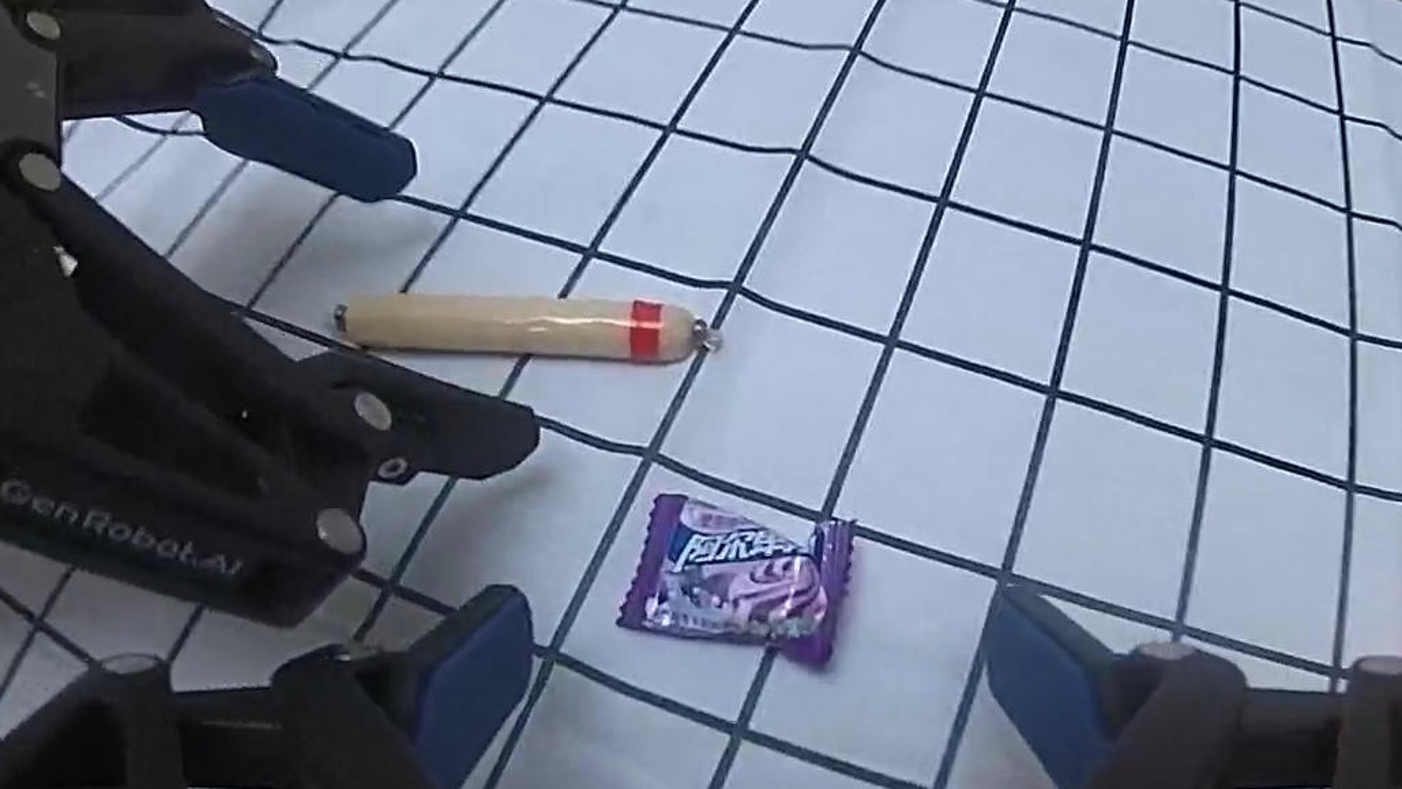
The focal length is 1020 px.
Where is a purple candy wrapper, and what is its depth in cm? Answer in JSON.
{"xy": [714, 574], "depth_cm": 19.3}
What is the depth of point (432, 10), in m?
0.308
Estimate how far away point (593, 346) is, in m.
0.227
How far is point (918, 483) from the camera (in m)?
0.214
